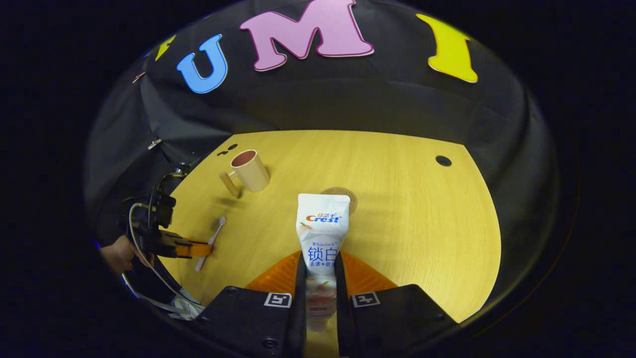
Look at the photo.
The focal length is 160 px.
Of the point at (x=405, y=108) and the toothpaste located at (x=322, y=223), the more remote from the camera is the point at (x=405, y=108).
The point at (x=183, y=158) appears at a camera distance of 76.4 centimeters.
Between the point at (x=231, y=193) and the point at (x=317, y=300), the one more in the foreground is the point at (x=317, y=300).
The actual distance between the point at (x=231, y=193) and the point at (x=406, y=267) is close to 44.7 centimeters.
